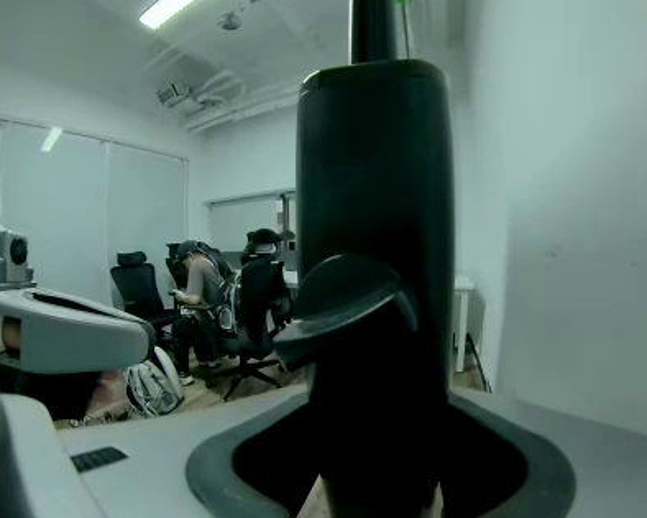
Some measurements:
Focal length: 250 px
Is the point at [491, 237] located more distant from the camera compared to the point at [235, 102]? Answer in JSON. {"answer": false}
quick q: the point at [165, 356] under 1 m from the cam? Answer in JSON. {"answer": false}
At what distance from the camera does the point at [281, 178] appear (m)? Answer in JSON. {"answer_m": 3.18}
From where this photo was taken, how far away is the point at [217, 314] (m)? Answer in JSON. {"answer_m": 1.76}
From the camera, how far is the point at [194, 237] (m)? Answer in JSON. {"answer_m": 3.71}
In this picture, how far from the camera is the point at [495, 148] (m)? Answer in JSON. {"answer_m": 1.30}
